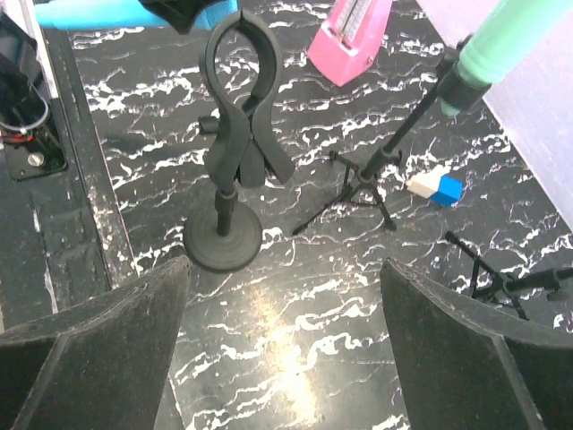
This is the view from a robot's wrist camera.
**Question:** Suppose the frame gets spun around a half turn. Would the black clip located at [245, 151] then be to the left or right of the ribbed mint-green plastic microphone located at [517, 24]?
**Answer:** right

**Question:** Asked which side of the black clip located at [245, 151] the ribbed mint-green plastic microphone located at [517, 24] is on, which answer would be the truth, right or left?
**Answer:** right

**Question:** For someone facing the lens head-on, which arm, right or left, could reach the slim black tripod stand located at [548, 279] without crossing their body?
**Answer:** left

